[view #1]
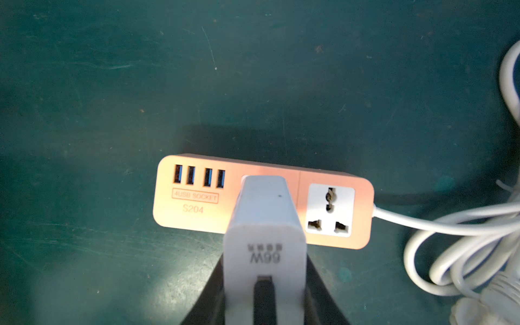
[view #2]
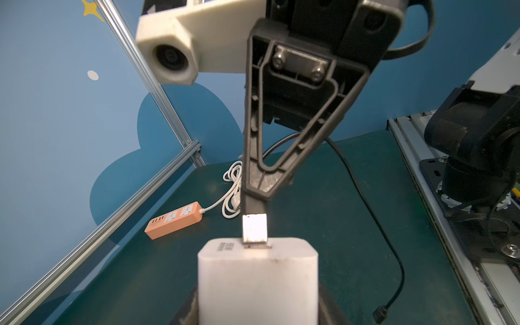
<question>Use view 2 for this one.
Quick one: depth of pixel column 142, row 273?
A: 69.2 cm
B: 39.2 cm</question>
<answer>B: 39.2 cm</answer>
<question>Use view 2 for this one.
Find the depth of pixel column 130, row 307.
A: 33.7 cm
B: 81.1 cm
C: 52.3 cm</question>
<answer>A: 33.7 cm</answer>
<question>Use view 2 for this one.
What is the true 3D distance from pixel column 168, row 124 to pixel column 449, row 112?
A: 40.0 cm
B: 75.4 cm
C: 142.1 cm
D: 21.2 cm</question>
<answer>B: 75.4 cm</answer>
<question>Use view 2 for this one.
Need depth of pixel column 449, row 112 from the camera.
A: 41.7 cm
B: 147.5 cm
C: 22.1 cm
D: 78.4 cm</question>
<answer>C: 22.1 cm</answer>
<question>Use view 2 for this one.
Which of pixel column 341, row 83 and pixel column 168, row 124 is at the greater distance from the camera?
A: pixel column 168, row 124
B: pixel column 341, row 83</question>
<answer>A: pixel column 168, row 124</answer>
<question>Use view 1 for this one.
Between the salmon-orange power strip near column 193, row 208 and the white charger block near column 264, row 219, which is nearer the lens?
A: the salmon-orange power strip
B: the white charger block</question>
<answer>B: the white charger block</answer>
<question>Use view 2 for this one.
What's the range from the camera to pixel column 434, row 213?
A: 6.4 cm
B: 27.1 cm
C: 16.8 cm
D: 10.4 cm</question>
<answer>B: 27.1 cm</answer>
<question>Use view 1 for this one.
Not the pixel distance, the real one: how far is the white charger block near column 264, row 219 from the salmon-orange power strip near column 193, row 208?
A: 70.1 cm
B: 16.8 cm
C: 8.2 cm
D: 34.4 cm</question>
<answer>C: 8.2 cm</answer>
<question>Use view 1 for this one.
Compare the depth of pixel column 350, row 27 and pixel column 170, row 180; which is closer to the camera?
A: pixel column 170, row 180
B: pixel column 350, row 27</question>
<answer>A: pixel column 170, row 180</answer>
